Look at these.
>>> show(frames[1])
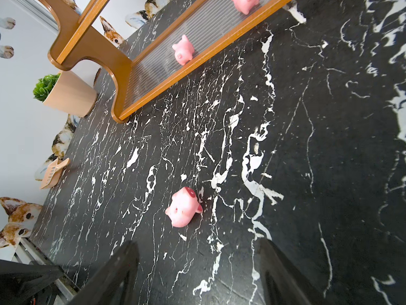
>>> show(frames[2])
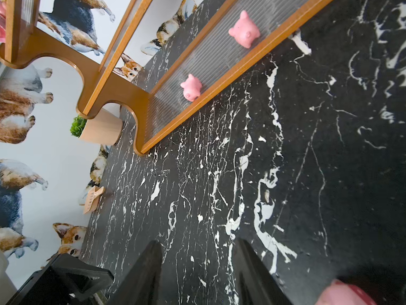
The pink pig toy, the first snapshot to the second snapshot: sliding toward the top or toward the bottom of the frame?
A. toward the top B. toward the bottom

A.

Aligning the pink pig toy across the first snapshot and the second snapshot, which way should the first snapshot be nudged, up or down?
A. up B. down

A.

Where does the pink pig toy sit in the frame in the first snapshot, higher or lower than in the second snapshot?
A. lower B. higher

A.

